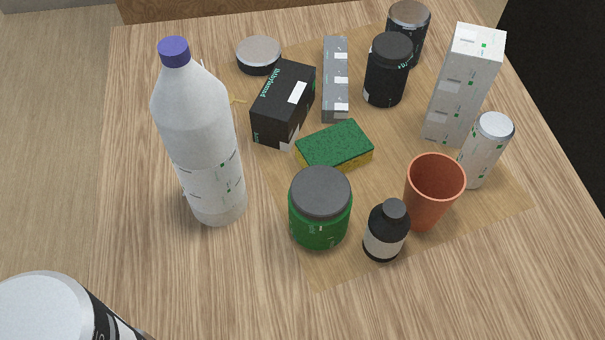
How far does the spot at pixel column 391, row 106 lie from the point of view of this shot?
804 millimeters.
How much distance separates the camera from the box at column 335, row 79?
798 millimeters.
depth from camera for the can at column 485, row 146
624 millimeters.
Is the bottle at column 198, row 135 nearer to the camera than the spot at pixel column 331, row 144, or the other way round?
The bottle at column 198, row 135.
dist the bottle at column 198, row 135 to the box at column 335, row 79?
366 millimeters.
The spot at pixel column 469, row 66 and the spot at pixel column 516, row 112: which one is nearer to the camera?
The spot at pixel column 469, row 66.
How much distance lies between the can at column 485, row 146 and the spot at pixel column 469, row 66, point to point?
112 millimeters.
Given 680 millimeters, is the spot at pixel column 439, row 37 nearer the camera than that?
No.
